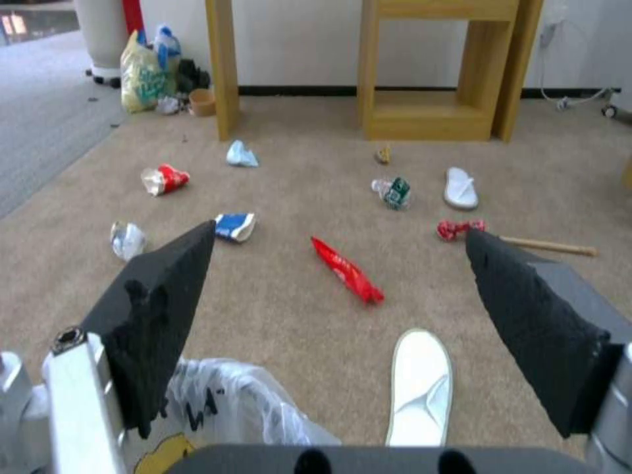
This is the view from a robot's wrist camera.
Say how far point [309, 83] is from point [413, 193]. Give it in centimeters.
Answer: Around 113 cm.
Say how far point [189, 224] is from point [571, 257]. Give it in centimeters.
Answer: Around 109 cm.
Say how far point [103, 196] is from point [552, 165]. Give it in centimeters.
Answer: Around 171 cm.
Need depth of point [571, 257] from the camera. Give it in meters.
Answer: About 0.87 m.
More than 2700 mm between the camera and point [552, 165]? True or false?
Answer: false
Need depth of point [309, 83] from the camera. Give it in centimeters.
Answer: About 200 cm from the camera.
